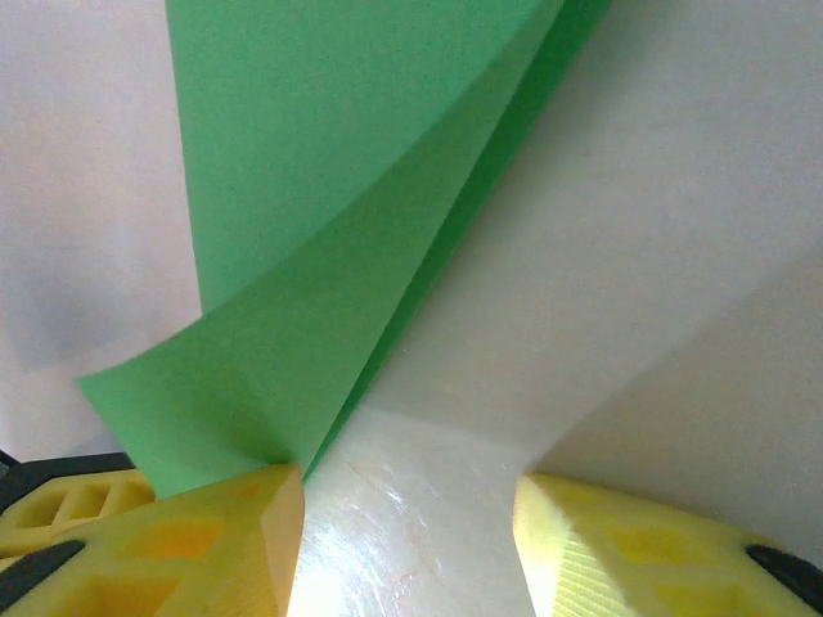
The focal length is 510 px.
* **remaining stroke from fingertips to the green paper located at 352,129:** 2 centimeters
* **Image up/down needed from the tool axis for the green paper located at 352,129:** Up
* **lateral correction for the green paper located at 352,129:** Left
